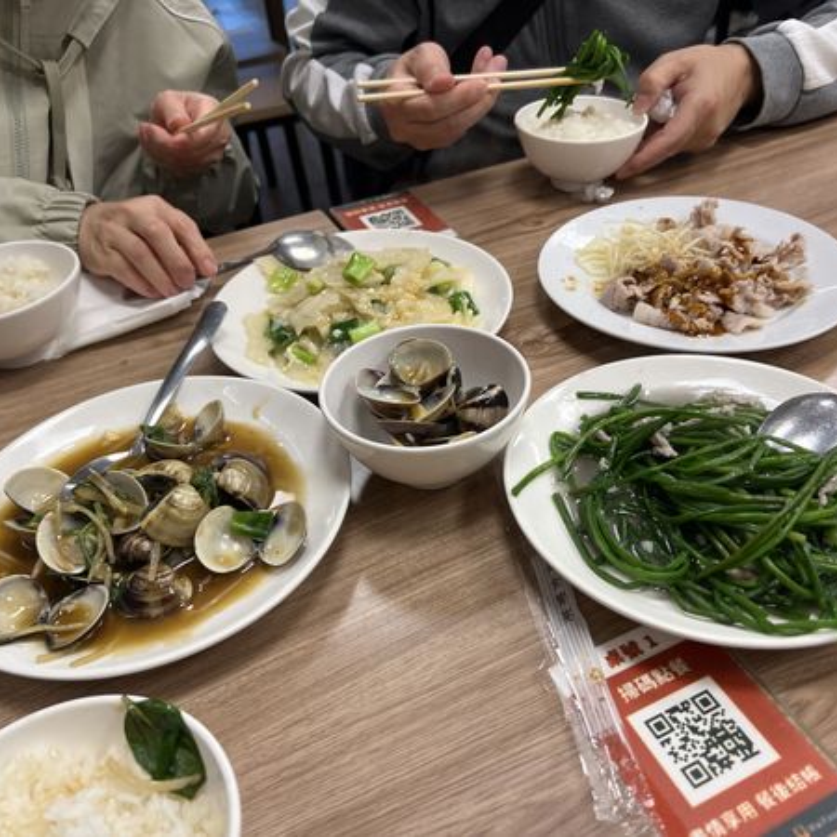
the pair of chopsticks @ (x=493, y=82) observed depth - 78.8 cm.
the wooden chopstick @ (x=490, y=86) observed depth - 78.4 cm.
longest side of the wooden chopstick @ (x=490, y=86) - 18.9 cm.
